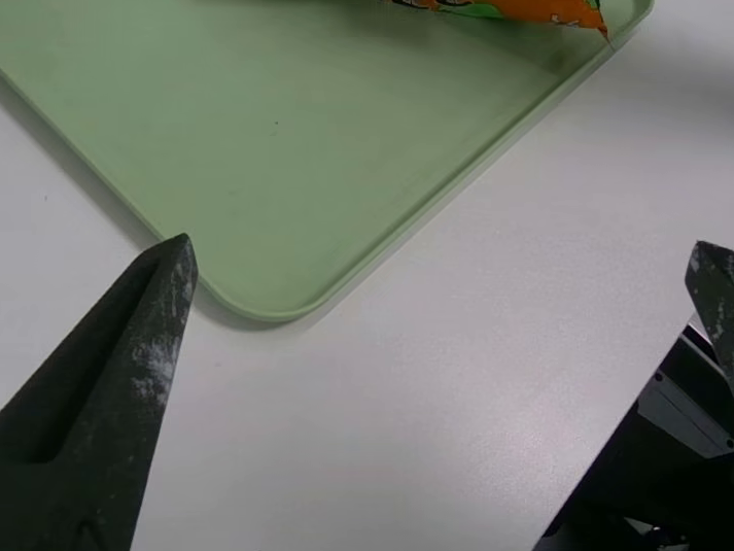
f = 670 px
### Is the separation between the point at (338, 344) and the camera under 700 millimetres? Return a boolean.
True

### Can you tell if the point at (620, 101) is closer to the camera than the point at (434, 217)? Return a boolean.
False

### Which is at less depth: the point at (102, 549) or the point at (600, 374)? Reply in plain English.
The closer one is the point at (102, 549).

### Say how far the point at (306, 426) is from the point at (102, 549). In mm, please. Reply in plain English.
roughly 205 millimetres

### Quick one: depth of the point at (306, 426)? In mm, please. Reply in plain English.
About 285 millimetres from the camera.

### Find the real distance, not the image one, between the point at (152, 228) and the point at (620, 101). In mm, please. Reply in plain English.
That's roughly 294 millimetres.

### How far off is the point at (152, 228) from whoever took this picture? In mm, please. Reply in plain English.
Roughly 294 millimetres.

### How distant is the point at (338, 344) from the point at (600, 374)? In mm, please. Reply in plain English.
It comes to 135 millimetres.

